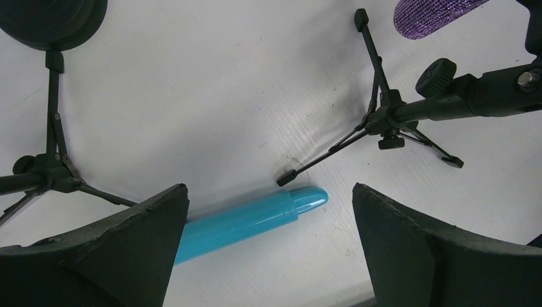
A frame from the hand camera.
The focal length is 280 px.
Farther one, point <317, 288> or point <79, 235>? Point <317, 288>
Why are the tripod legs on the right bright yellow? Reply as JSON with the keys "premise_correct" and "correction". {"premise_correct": false, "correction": "The tripod legs on the right are black, not yellow."}
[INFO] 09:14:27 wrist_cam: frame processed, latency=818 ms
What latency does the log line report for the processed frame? The log line reports a latency of 818 ms.
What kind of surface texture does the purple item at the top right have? It has a speckled, glittery-looking texture.
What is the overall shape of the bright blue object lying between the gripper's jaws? It is a long cylinder with a rounded, tapering tip.
